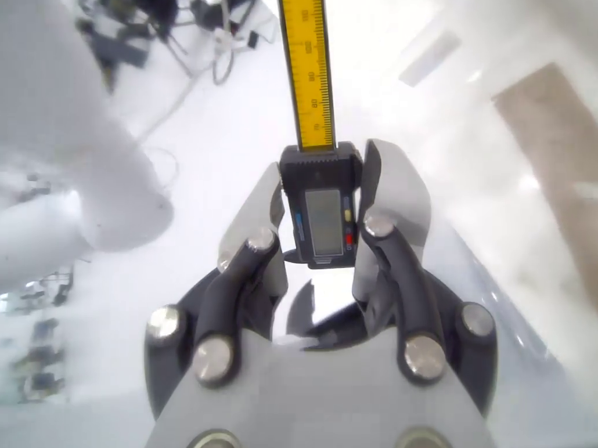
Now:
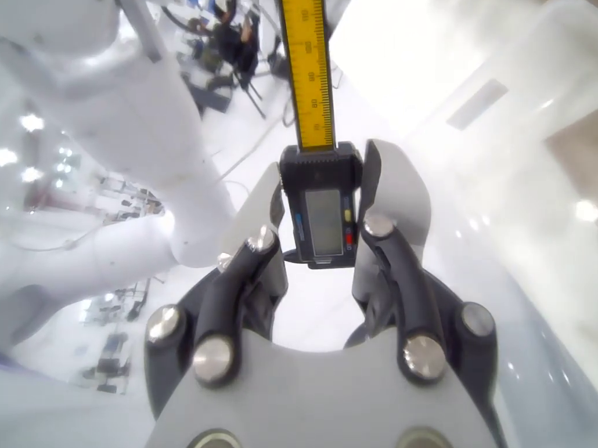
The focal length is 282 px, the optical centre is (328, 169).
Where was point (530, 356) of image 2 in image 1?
hidden
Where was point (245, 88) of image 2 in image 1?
[164, 39]
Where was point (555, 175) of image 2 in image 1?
[501, 133]
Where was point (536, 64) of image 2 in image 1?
[486, 17]
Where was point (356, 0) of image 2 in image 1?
out of view
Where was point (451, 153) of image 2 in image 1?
[399, 112]
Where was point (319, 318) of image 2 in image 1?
hidden
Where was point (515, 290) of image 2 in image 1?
[461, 246]
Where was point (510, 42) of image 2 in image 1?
out of view
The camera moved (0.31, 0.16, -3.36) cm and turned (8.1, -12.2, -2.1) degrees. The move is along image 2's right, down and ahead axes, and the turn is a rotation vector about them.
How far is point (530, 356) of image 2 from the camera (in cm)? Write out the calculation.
Match in image 1: hidden, so can't triangulate
Estimated depth ≈ 24.3 cm
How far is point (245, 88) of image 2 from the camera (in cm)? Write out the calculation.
Match in image 1: (164, 39)
Lens distortion: small
Corrected for the turn = (164, 39) rotated by (-8.1, 12.2, 2.1) degrees = (246, 90)
Parallax in y = 90 − 88 = 2 px, too small to triangulate
Estimated depth ≈ 355.2 cm
